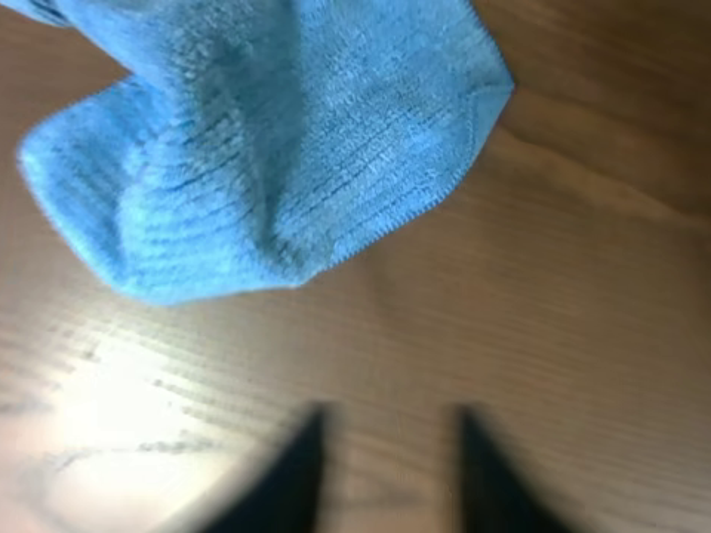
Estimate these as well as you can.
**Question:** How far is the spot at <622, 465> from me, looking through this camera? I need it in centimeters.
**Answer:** 26.2 centimeters

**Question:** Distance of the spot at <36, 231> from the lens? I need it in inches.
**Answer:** 9.4 inches

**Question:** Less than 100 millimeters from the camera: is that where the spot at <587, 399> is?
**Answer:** No

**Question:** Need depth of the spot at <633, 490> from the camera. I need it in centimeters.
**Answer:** 26.4 centimeters

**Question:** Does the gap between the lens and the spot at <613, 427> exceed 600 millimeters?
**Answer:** No

